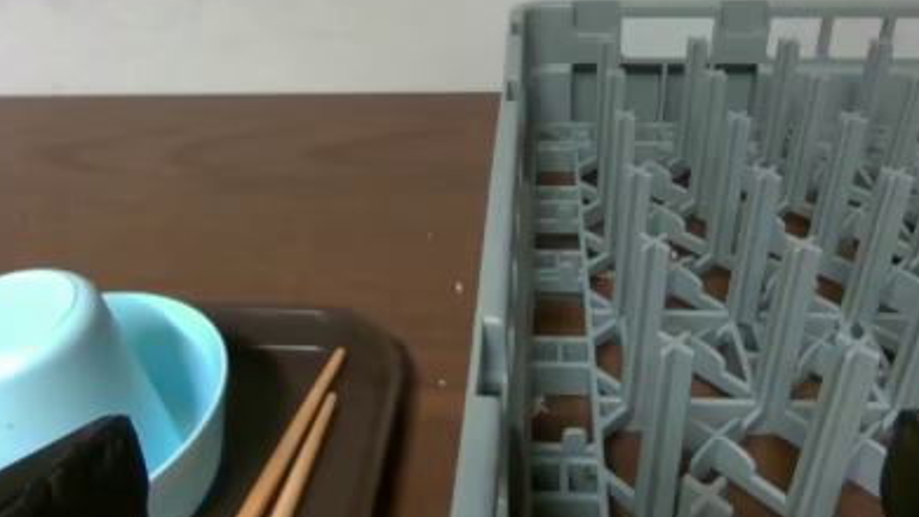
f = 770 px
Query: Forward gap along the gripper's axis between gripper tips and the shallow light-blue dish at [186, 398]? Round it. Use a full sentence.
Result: The gripper's remaining advance to be level with the shallow light-blue dish at [186, 398] is 0.17m.
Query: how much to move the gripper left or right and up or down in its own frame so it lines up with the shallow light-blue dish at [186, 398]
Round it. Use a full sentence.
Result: The sideways and vertical offset from the gripper's axis to the shallow light-blue dish at [186, 398] is 0.13m left and 0.13m down.
